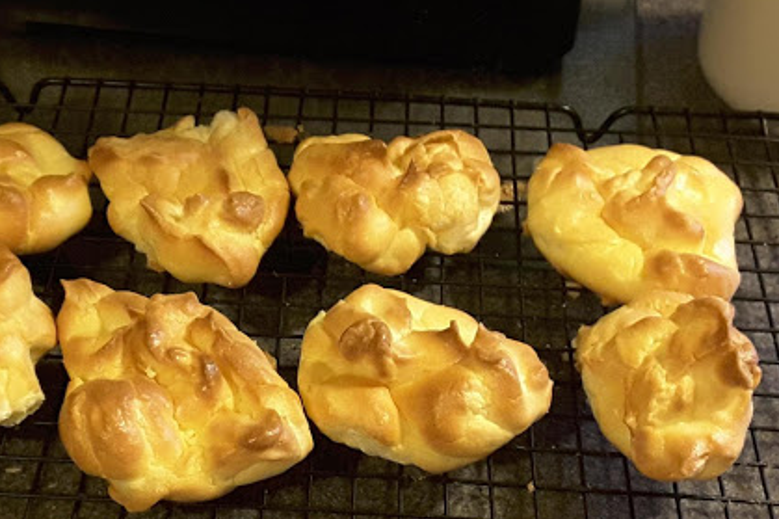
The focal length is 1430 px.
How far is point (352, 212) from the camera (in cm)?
49.3
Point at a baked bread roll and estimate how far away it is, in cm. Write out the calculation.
Location: (171, 399)
Opposite edges: (58, 332), (290, 465)
Apparent size = sqrt((290 - 58)^2 + (465 - 332)^2) = 267 px
Real size ≈ 8.5 cm
Distance from the camera = focal length * real size / apparent size = 1430 * 8.5 / 267 = 45.5 cm
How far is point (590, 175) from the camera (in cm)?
50.1
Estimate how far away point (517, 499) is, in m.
0.48
